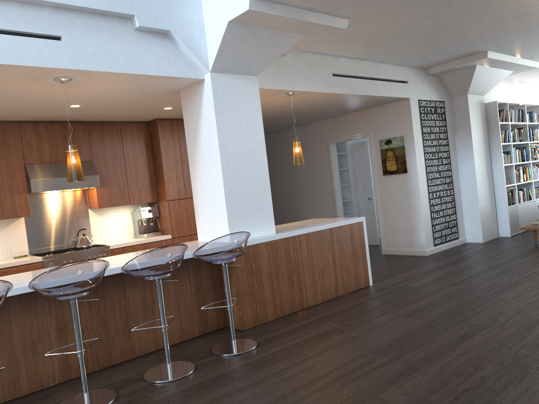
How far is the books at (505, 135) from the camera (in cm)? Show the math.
Opposite edges: (508, 128), (508, 142)
Real span ≈ 26.9 cm
Apparent span = 142 − 128 = 14 px
Focal length ≈ 470 px
Distance = focal length × real span ÷ apparent span = 470 × 26.9 ÷ 14 = 903.1 cm
